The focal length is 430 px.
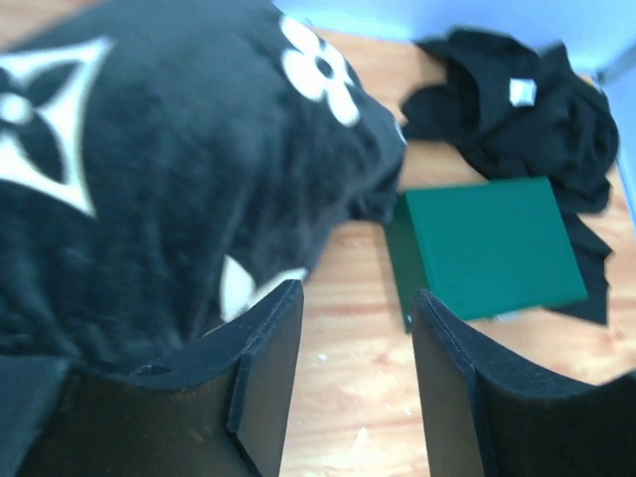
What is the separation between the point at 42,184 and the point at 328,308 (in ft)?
1.082

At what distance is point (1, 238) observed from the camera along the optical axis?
292 mm

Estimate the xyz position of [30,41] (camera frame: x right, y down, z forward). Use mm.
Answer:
(-219, -151, 348)

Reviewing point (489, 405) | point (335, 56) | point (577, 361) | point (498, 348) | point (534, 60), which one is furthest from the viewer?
point (534, 60)

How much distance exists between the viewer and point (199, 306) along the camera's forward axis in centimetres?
34.3

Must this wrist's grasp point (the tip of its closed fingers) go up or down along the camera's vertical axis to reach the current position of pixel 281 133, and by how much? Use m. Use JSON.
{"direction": "up", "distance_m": 0.108}

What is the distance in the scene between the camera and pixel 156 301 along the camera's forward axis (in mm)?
326

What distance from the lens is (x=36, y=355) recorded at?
296 millimetres

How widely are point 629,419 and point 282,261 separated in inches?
15.92

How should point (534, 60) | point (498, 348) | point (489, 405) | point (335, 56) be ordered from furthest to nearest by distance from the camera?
point (534, 60)
point (335, 56)
point (498, 348)
point (489, 405)

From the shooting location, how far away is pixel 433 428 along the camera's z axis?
0.104 meters

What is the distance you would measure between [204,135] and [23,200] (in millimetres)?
126

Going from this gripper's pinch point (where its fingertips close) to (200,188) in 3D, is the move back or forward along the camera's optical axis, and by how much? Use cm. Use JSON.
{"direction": "forward", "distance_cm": 18.7}

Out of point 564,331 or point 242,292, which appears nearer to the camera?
point 242,292

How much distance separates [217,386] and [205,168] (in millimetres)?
289

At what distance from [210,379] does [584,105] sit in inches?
30.83

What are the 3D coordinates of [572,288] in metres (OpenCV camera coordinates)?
(0.330, 0.065, 0.523)

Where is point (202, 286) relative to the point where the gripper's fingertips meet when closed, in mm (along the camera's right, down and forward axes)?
(-102, 17, 192)

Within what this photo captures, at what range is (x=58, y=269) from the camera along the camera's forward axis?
30.1 cm

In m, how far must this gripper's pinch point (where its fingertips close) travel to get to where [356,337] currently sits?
0.401

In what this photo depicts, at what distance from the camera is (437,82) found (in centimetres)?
65.5

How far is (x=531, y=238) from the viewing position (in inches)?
20.93

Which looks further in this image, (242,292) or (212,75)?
(242,292)

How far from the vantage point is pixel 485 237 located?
51.6cm

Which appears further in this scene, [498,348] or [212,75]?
[212,75]

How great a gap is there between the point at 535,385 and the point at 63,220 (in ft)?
1.043

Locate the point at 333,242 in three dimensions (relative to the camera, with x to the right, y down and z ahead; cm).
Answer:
(2.1, 0.6, 56.5)
